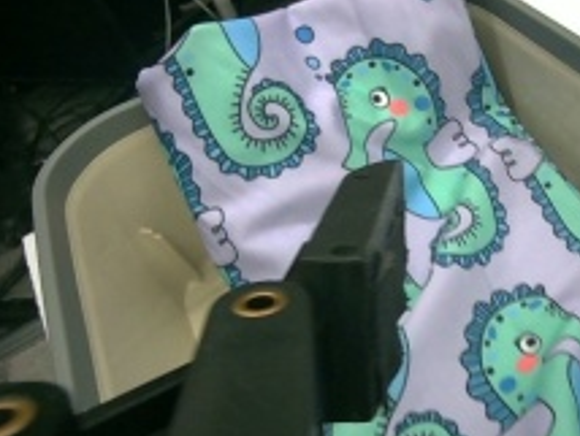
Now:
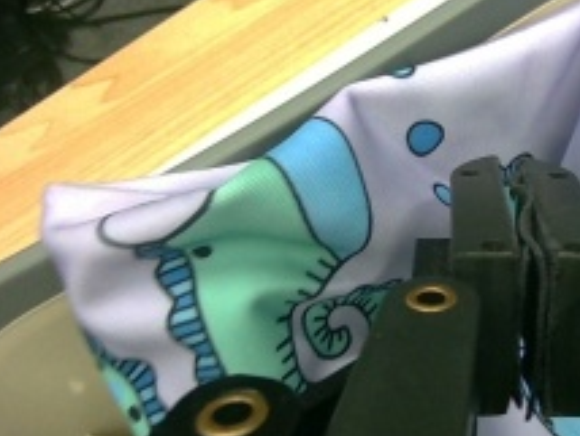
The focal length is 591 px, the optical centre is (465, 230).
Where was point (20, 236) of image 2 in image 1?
hidden
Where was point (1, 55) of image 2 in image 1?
[7, 194]
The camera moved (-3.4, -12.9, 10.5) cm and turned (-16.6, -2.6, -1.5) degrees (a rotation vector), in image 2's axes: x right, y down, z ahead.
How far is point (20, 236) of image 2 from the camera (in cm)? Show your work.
Same point in image 1: hidden, so can't triangulate
Depth by eye ≈ 25.0 cm
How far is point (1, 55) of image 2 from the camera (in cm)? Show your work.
Same point in image 1: (7, 194)
Lens distortion: too large to triangulate
Depth by eye ≈ 111.6 cm
